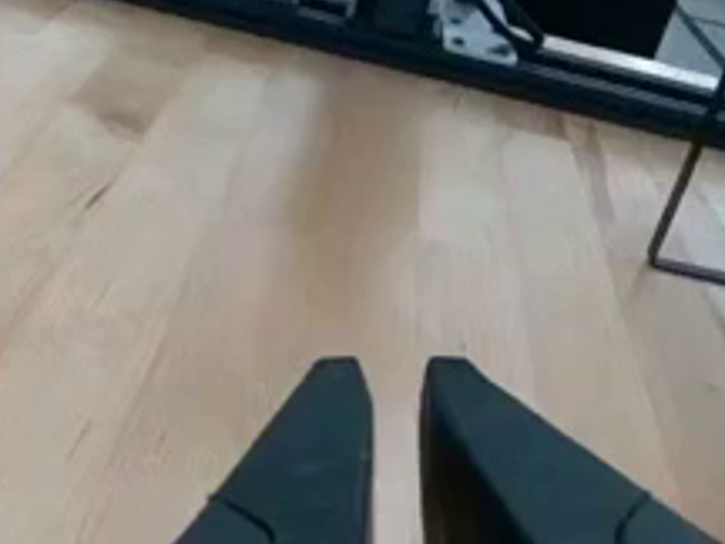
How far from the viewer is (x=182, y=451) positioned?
1.106 feet

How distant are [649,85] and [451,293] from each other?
0.37m

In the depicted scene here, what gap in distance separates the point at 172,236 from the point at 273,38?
0.30 m

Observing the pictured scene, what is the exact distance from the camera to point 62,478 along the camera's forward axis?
1.025 ft

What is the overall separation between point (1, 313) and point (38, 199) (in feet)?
0.30

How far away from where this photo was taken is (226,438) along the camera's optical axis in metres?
0.35

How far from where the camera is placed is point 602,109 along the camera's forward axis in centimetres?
73.4

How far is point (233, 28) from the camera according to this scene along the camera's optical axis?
0.72 meters

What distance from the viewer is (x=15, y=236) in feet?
1.38

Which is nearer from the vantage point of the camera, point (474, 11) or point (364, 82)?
point (364, 82)

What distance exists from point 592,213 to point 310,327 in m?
0.23

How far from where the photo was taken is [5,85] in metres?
0.55

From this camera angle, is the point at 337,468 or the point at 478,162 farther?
the point at 478,162

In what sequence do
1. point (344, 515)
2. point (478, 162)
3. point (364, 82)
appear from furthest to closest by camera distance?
point (364, 82) → point (478, 162) → point (344, 515)

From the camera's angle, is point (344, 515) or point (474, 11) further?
point (474, 11)

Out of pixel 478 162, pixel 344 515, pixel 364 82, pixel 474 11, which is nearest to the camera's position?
pixel 344 515

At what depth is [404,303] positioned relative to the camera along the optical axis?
45.5cm

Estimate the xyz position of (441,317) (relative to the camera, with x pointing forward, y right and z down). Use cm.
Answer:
(45.2, 3.1, 1.8)

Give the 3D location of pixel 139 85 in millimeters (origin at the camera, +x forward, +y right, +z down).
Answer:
(593, -125, -104)

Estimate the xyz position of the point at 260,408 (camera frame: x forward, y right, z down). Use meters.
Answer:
(0.367, -0.035, 0.046)

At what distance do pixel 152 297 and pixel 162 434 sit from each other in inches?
3.25

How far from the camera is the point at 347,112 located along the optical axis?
63.4cm
